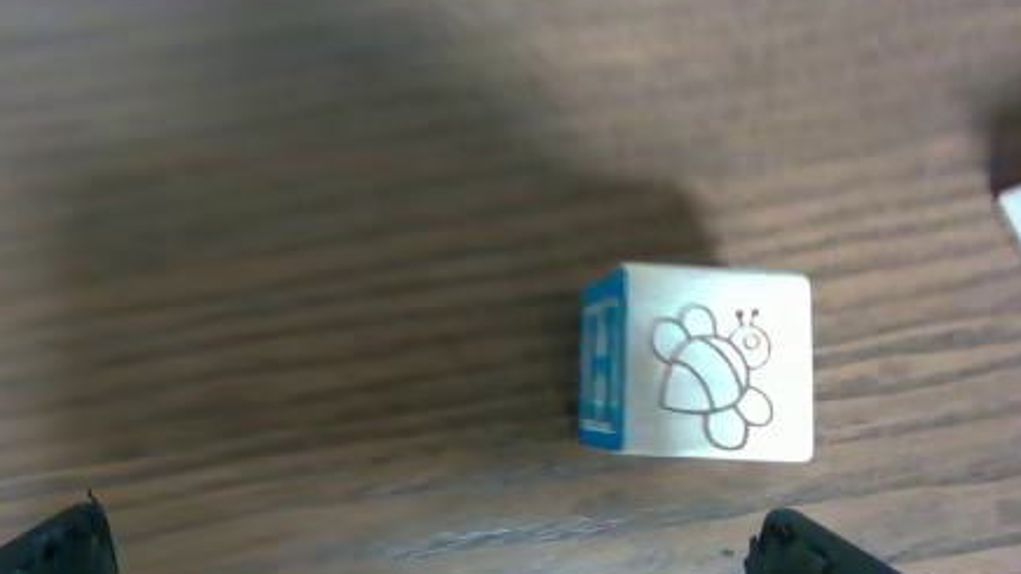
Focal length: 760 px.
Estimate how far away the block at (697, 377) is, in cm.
11.8
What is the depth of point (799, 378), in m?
0.119
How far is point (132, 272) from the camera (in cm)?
14.5
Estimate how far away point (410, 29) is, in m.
0.156
